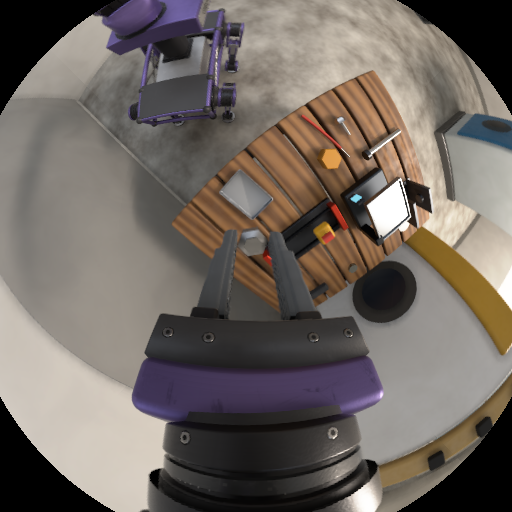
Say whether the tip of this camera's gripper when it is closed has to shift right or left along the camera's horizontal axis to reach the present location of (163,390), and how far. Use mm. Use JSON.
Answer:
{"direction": "left", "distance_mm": 23}

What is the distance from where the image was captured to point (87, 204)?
475 mm

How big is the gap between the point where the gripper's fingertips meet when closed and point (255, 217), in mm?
359

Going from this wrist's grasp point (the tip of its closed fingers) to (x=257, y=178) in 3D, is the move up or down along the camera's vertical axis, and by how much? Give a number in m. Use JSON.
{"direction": "up", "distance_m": 0.203}

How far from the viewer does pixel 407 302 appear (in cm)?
57.4

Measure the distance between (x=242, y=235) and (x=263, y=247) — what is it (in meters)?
0.024

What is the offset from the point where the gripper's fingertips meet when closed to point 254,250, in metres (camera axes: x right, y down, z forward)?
(0.001, 0.012, -0.001)

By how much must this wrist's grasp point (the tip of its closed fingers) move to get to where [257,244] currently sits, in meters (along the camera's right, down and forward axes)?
(0.004, 0.006, -0.004)

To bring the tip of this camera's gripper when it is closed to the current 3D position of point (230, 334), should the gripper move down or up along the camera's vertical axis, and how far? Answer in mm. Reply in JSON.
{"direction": "down", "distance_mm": 44}

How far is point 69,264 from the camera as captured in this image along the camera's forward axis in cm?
32.8

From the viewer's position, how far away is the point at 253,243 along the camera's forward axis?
16.3 centimetres

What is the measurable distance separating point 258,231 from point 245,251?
24mm

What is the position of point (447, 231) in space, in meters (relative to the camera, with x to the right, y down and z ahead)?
(2.862, -0.366, 1.481)

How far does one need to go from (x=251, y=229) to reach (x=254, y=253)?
0.079 ft

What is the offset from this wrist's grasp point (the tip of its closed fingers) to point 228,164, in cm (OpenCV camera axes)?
(-7.4, -23.8, 27.3)

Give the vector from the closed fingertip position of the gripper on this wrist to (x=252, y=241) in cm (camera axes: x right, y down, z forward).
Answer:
(-0.1, 0.4, -0.6)

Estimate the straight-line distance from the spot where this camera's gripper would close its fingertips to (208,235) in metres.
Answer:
0.419

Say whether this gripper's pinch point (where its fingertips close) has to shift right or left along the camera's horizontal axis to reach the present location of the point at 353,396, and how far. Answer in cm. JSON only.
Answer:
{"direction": "right", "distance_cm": 3.2}

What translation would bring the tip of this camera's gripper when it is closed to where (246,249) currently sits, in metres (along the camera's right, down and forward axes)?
(-0.006, 0.011, -0.002)

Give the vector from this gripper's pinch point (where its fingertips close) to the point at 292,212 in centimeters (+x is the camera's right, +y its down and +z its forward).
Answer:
(11.6, -11.8, 36.0)
